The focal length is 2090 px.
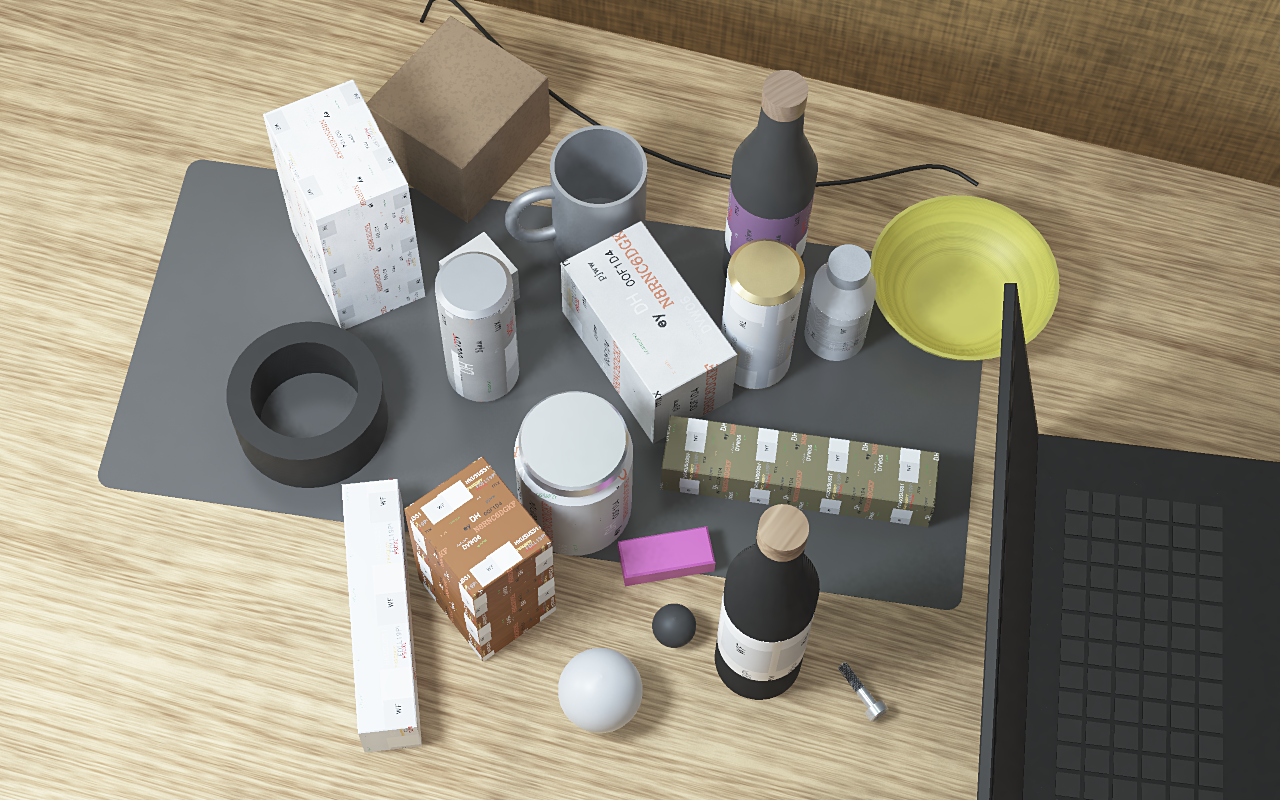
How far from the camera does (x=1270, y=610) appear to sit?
4.768ft

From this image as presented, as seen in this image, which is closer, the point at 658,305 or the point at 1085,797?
the point at 1085,797

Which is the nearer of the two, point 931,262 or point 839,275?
point 839,275

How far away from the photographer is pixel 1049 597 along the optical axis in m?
1.455

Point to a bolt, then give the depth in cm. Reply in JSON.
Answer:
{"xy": [864, 694], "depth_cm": 142.2}

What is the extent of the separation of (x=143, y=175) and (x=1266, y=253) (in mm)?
864

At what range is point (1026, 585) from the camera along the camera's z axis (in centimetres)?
140.7

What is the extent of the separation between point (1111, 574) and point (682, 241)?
40.5 centimetres

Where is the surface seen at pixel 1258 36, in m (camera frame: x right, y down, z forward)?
(0.528, -0.310, 1.783)

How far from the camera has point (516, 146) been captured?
62.59 inches

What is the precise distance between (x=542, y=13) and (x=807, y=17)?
271 mm

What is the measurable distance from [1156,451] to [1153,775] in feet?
0.793

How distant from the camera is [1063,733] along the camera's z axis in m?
1.410

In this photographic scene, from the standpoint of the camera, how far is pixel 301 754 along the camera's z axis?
4.622ft

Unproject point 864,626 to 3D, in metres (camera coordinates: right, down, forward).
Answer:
(0.156, 0.158, 1.456)

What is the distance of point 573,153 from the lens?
1.538m

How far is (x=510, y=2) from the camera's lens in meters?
2.027

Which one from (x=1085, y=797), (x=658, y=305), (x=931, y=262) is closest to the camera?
(x=1085, y=797)
